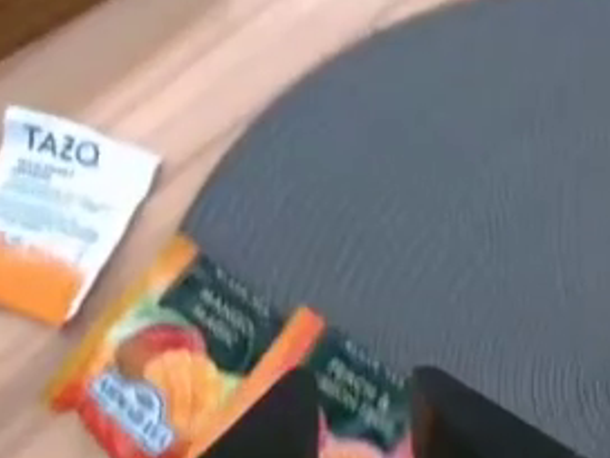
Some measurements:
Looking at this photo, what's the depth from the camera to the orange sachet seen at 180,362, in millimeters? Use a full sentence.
The distance between the lens and the orange sachet seen at 180,362 is 248 mm.
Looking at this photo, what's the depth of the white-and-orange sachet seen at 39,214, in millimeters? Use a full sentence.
The distance between the lens and the white-and-orange sachet seen at 39,214 is 282 mm.
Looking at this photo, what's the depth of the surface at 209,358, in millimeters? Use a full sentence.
The distance between the lens and the surface at 209,358 is 250 mm.
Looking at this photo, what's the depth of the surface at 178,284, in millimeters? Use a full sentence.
The distance between the lens and the surface at 178,284 is 260 mm.
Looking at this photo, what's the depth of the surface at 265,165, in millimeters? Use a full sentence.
The distance between the lens and the surface at 265,165 is 292 mm.
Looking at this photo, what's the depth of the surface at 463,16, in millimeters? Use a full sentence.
The distance between the lens and the surface at 463,16 is 325 mm.
